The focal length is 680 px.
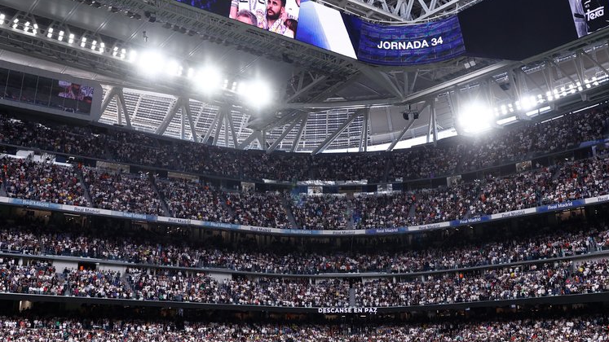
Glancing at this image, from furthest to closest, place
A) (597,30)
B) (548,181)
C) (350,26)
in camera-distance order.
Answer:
(548,181) > (350,26) > (597,30)

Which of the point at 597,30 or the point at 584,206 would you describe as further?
the point at 584,206

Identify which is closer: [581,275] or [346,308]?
[581,275]

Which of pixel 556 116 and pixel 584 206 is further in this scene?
pixel 556 116

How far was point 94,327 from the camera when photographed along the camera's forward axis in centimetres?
5160

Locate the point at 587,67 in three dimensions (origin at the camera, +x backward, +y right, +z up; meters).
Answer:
(-59.01, 24.30, 8.87)

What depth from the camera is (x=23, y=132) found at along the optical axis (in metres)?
58.3

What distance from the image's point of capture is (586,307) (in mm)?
51089

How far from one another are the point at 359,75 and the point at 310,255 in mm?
19648

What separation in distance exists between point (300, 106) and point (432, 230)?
55.3 ft

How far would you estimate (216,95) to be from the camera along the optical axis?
190ft

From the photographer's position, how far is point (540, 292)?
170 ft

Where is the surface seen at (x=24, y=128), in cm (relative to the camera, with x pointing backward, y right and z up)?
(-5857, -2413, 369)

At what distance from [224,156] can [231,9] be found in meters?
29.1

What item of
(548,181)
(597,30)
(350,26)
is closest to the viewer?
(597,30)

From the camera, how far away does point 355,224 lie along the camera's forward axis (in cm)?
6668

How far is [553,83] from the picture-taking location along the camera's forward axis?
5940 centimetres

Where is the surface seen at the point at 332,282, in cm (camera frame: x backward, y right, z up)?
(-6334, 254, -1030)

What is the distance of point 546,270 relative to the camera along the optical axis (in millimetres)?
53686

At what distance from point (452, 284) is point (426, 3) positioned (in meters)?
23.3

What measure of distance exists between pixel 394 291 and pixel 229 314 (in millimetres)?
14734

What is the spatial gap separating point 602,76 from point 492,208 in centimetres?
1399

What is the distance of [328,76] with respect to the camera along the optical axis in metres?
54.8
